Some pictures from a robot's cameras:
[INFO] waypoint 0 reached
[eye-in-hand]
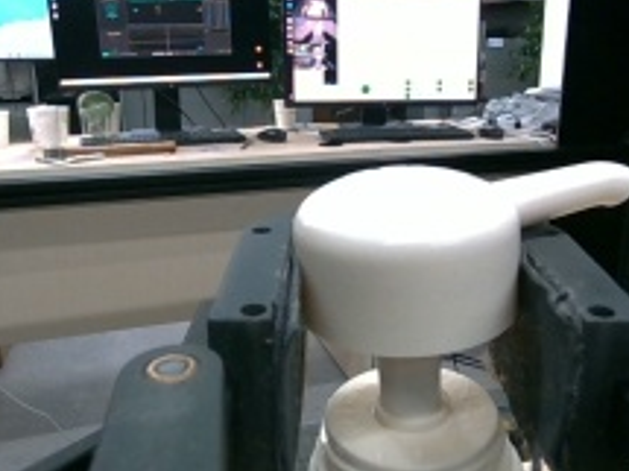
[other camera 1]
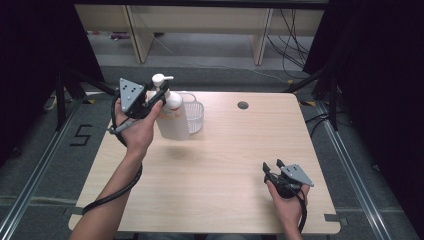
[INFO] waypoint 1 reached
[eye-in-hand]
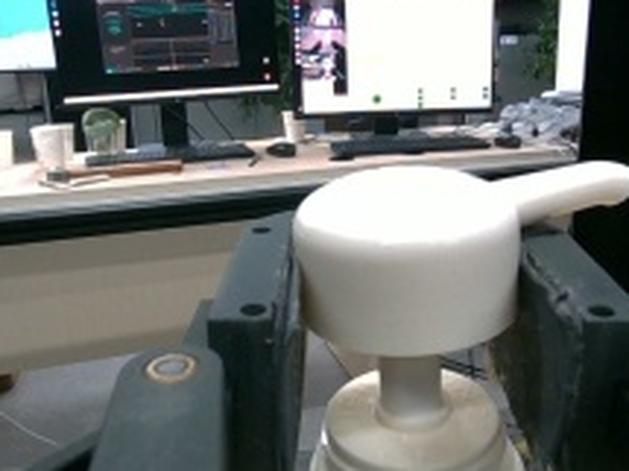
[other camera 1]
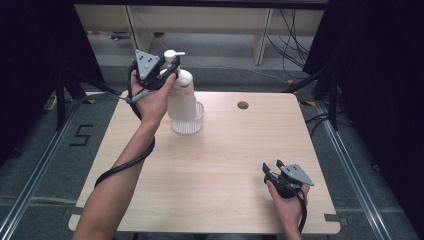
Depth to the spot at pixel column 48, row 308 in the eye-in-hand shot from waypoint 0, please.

About 1.498 m from the camera.

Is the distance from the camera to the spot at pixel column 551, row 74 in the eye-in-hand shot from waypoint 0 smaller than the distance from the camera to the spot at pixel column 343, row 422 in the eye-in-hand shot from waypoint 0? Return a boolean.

false

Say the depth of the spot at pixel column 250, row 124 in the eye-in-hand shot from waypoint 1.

It's about 2.635 m away.

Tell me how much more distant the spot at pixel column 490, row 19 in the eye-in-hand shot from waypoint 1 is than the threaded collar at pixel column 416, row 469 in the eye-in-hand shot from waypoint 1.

Roughly 1.690 m.

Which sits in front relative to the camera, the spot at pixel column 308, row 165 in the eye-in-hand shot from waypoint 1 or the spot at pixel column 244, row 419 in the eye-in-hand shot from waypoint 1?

Pretty sure it's the spot at pixel column 244, row 419 in the eye-in-hand shot from waypoint 1.

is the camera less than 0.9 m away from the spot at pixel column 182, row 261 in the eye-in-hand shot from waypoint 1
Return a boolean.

false

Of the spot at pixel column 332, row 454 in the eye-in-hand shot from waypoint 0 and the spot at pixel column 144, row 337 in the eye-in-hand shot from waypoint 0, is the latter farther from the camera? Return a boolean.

true

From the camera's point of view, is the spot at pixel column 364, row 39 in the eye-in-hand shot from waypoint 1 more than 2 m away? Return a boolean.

false

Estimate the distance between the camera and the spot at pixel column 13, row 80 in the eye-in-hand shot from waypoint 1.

It's about 3.763 m away.

